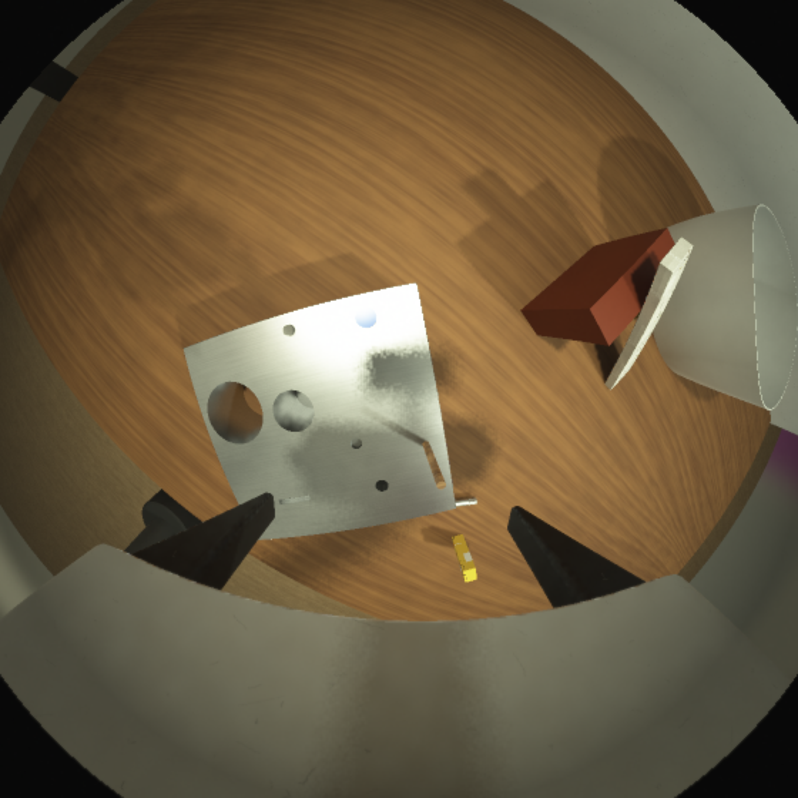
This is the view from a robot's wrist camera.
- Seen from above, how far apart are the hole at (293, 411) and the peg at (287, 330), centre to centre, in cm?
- 6.2 centimetres
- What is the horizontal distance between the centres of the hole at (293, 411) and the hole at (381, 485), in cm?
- 9.3 centimetres
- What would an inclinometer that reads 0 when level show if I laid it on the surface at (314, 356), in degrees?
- 0°
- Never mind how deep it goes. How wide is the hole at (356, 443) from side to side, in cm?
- 0.9 centimetres
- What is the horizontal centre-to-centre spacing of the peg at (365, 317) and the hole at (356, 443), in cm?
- 9.5 centimetres
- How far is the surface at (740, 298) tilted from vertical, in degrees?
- 0°
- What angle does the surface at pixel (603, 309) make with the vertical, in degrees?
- 89°
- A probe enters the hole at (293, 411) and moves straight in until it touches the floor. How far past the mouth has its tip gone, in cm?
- 6.7 centimetres
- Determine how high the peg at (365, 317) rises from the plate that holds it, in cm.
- 0.9 centimetres
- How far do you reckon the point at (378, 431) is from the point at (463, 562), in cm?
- 20.0 centimetres
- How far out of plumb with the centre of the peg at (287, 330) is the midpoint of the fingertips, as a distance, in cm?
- 9.8 centimetres
